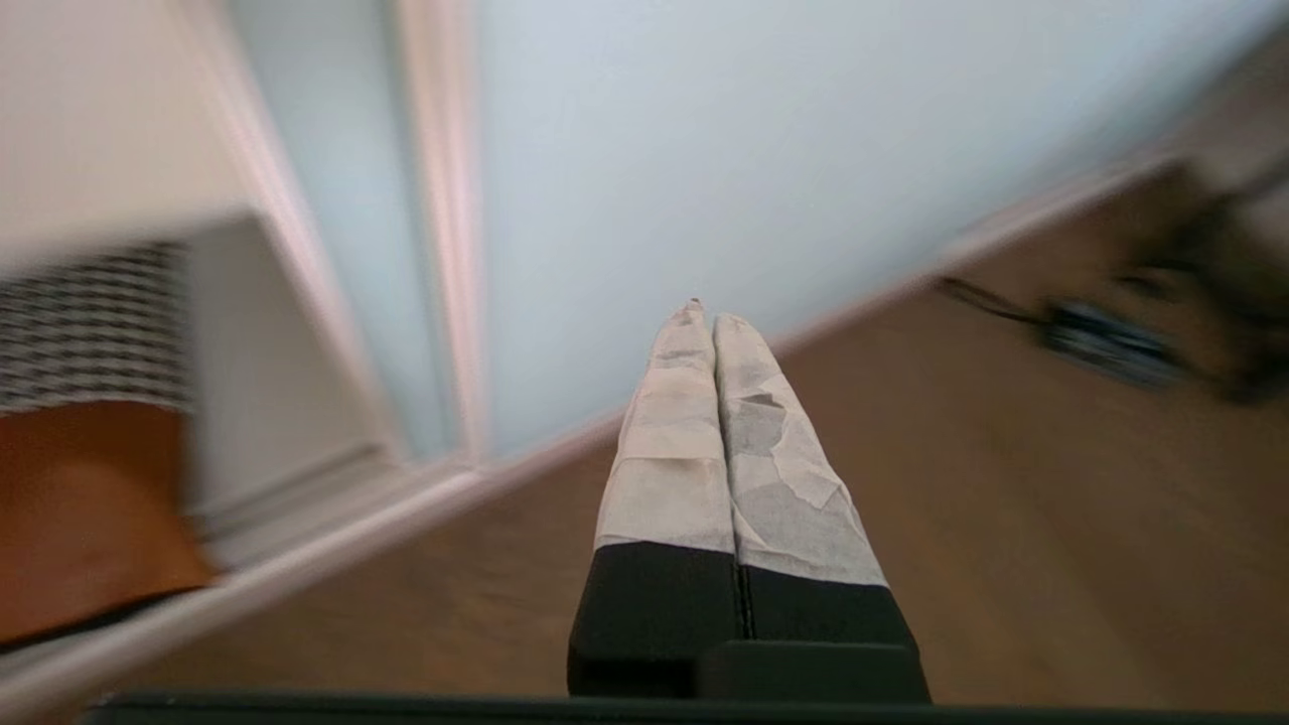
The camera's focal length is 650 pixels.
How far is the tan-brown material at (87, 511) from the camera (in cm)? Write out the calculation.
Physical span ~ 19.4 cm
Edges: (67, 406), (108, 615)
Apparent span = sqrt((108 - 67)**2 + (615 - 406)**2) = 213 px
Distance = focal length * physical span / apparent span = 650 * 19.4 / 213 = 59.2 cm
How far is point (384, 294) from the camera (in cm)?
44.6
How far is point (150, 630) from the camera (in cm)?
64.6
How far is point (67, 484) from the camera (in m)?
0.561
